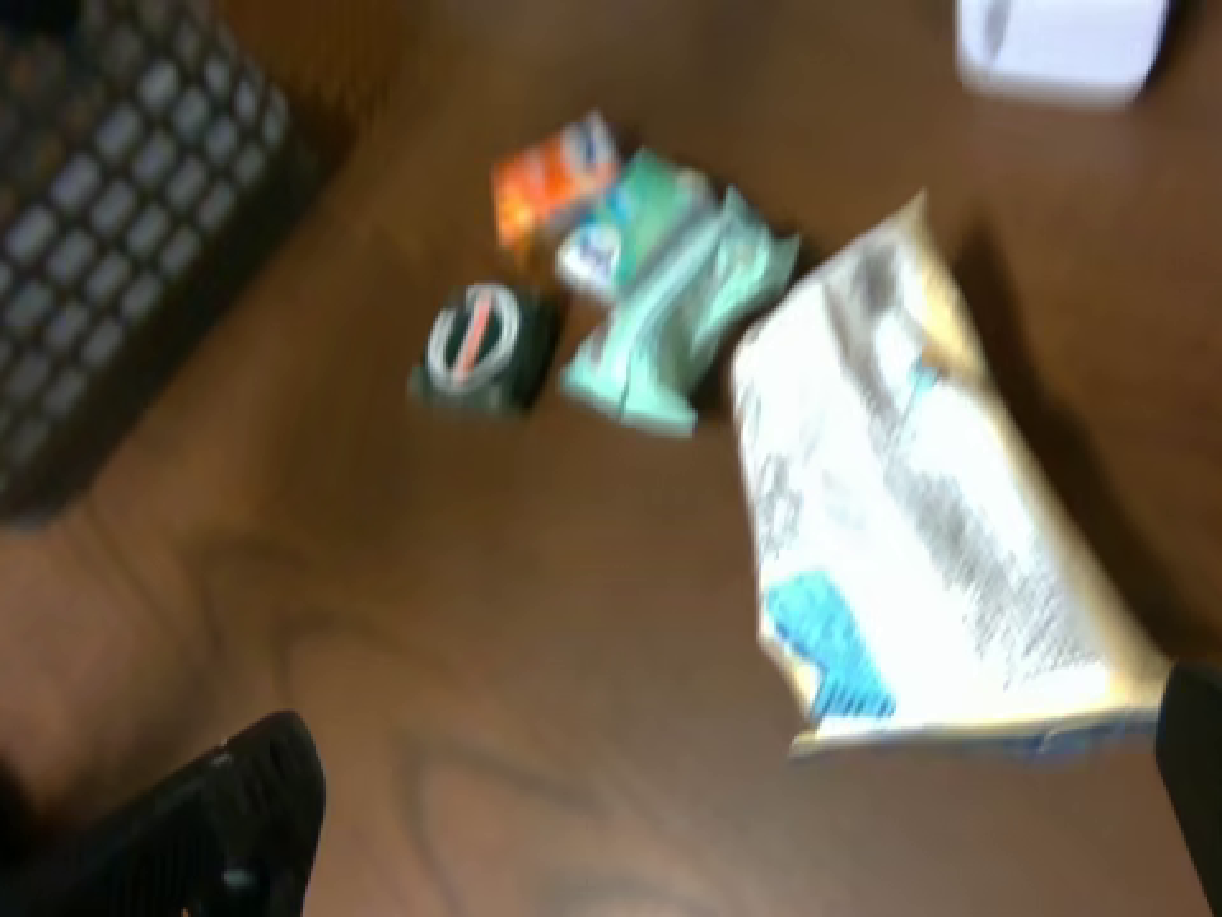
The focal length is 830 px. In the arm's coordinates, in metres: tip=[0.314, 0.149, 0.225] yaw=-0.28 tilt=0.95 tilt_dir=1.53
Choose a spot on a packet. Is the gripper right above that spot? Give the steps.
Packet: pixel (948, 627)
Going straight down, the gripper lands at: (922, 841)
Gap right in the picture ~ 0.021 m
Gap up in the picture ~ 0.057 m
Picture right, in the arm's axes = (cos(yaw), sin(yaw)) = (cos(-0.28), sin(-0.28)) = (0.961, -0.276)
Picture up, in the arm's axes = (-sin(yaw), cos(yaw)) = (0.276, 0.961)
Move = gap right * picture right + gap up * picture up = 0.021 * (0.961, -0.276) + 0.057 * (0.276, 0.961) = (0.036, 0.049) m
Target = tip + move = (0.314, 0.149) + (0.036, 0.049) = (0.350, 0.198) m
Distance to move = sqrt(0.036**2 + 0.049**2) = 0.061 m
Lined up (within 0.02 m)? 0.061 >= 0.02, so no
